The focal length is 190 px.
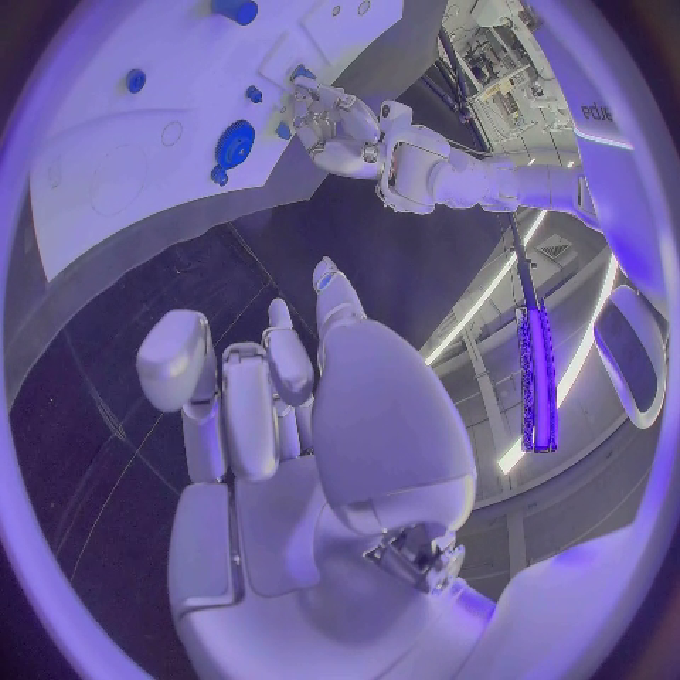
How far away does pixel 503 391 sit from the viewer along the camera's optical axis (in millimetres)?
2003

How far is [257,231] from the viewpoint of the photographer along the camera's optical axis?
84.0 centimetres

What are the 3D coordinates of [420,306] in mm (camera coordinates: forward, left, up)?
(1252, -608, 187)

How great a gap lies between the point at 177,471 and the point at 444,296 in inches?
66.96

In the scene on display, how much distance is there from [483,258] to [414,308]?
2.310 feet

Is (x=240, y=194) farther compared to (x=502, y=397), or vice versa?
(x=502, y=397)

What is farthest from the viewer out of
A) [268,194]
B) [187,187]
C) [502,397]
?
[502,397]

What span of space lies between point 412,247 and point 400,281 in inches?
7.74

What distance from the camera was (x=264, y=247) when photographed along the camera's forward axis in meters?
0.883

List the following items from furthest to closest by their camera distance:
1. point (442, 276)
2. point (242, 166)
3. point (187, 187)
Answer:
1. point (442, 276)
2. point (242, 166)
3. point (187, 187)

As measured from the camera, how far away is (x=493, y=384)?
2.104 m

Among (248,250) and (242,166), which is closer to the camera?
(242,166)

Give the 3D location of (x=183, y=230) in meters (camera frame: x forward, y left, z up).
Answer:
(0.240, 0.249, 0.147)

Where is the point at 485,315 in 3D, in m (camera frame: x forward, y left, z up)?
(2.575, -2.521, 0.330)

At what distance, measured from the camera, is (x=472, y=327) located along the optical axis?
2643 millimetres

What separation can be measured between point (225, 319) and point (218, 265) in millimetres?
198

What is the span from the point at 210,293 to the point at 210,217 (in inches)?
21.36

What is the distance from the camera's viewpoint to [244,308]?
841mm

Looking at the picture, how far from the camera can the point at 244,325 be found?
2.771ft

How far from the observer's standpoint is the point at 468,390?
2.416 m

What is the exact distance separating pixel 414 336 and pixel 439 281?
373 mm

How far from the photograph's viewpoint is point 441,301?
1.261 m

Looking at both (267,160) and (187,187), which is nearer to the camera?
(187,187)
